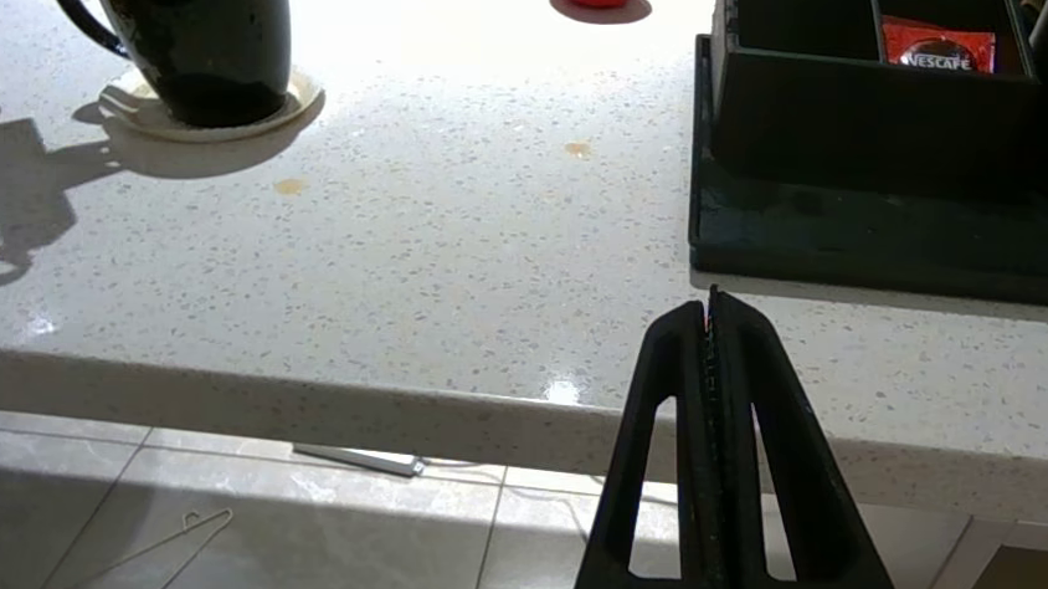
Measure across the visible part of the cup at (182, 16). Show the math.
True span ≈ 12.0 cm
Edges: (67, 16), (288, 16)
Span in pixels = 288 - 67 = 221 px
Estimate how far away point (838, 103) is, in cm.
40.5
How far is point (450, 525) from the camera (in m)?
1.255
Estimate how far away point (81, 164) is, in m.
0.400
